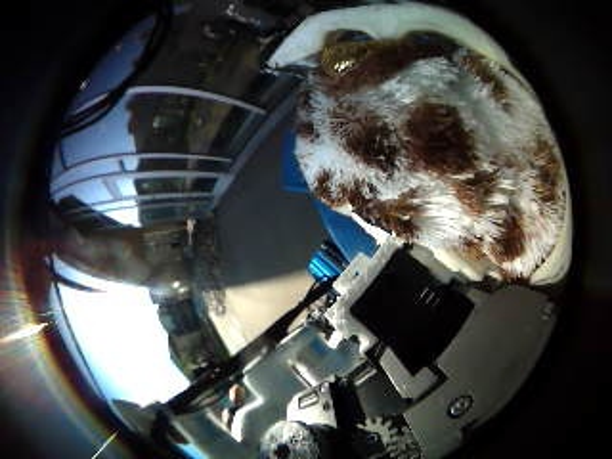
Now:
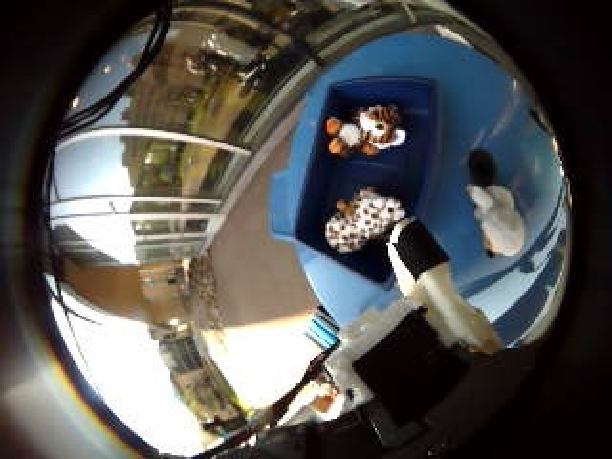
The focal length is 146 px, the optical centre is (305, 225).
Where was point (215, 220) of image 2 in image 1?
[223, 180]
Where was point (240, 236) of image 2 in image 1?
[247, 195]
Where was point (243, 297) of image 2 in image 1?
[247, 255]
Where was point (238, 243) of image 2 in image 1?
[245, 202]
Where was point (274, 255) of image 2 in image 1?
[281, 213]
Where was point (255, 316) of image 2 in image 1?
[256, 274]
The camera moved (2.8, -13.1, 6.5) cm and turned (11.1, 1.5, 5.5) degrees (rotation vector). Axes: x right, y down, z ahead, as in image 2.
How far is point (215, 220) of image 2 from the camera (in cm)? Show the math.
In image 1: (223, 180)
Lens distortion: too large to triangulate
Depth ≈ 258.8 cm
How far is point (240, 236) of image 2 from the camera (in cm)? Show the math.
In image 1: (247, 195)
Lens distortion: small
With the camera's turn undone = (247, 195) rotated by (-11.1, -1.5, -5.5) degrees = (242, 229)
Disparity in y = 229 − 236 = -7 px, too small to triangulate
Depth ≈ 225.8 cm
